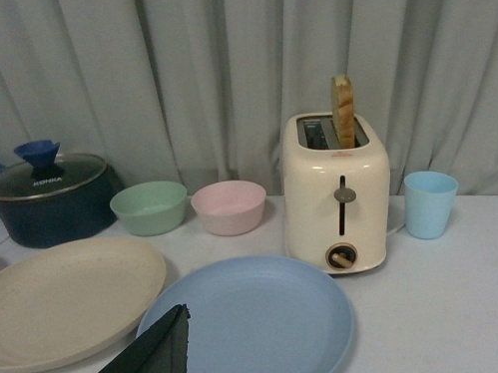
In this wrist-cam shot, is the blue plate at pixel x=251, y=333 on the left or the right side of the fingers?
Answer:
Left.
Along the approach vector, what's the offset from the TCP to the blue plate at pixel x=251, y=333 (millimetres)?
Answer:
234 millimetres.
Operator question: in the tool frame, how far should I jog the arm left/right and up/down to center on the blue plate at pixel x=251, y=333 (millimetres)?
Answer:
Left: 64 millimetres, then down: 254 millimetres.
